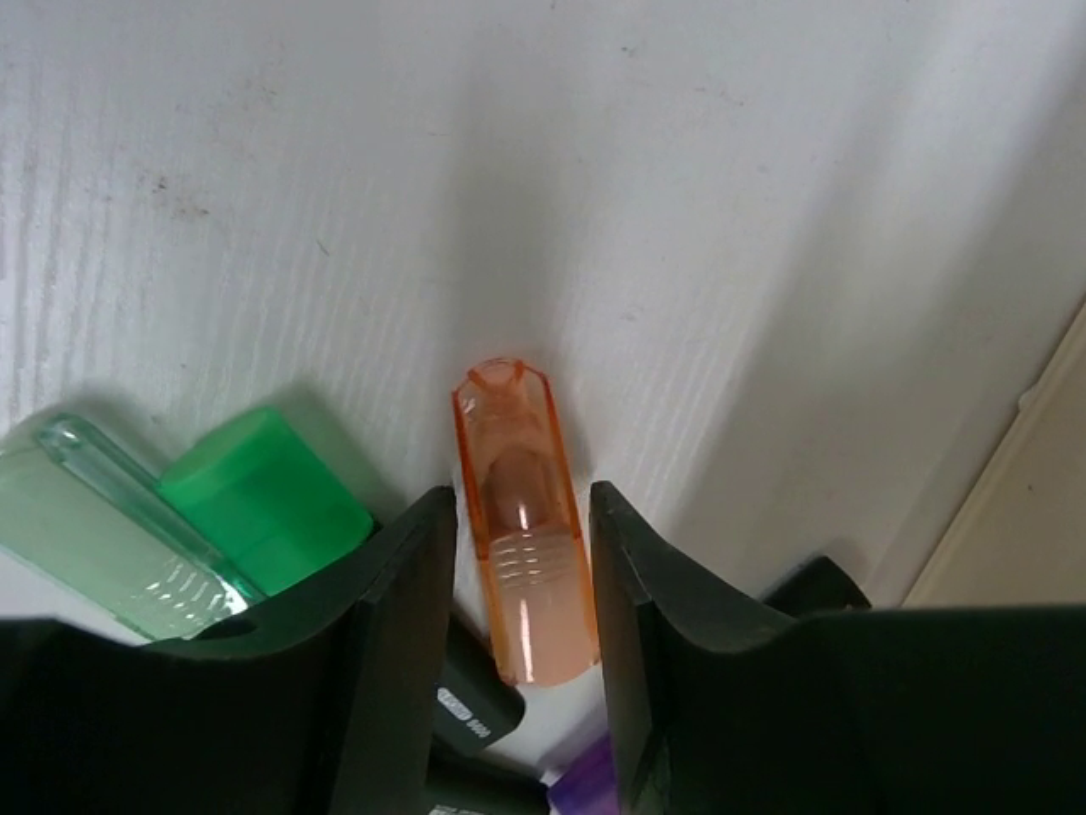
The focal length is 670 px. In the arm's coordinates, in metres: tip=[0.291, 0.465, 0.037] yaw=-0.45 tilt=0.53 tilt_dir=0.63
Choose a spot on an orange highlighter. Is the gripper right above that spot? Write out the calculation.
Orange highlighter: pixel (518, 488)
Where the gripper would land: (522, 499)
Offset right in the image ≈ -0.003 m
Offset up in the image ≈ 0.009 m
Image right, in the arm's axes = (cos(yaw), sin(yaw)) = (cos(-0.45), sin(-0.45)) = (0.900, -0.435)
Image up, in the arm's axes = (-sin(yaw), cos(yaw)) = (0.435, 0.900)
Move = offset right × image right + offset up × image up = -0.003 × (0.900, -0.435) + 0.009 × (0.435, 0.900) = (0.001, 0.009) m
Target = tip + move = (0.291, 0.465) + (0.001, 0.009) = (0.292, 0.474) m
Distance to move = √(0.001² + 0.009²) = 0.009 m
Lined up (within 0.02 m)? 0.009 < 0.02, so yes
